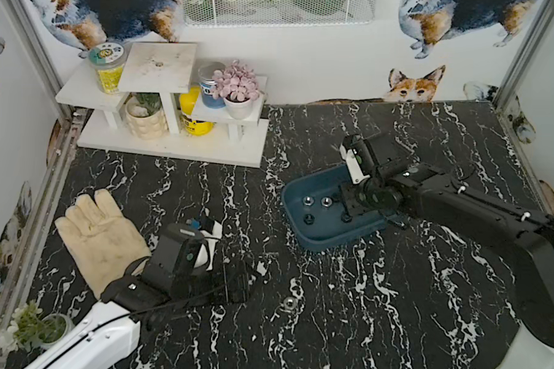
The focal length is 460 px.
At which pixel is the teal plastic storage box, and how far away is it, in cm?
(316, 210), 103.0 cm
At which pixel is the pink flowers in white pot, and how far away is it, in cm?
(237, 84), 91.5 cm
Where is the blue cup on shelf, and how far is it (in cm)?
(206, 70), 98.5 cm
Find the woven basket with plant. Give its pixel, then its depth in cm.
(146, 119), 110.5 cm
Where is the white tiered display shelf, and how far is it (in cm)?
(158, 111), 110.8 cm
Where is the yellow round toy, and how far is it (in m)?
(188, 100), 1.071 m
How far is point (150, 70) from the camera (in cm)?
99.6
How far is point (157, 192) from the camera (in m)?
1.067
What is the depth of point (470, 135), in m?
1.175
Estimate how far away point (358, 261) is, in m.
0.955
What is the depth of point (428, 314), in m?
0.879
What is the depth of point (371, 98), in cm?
127.7
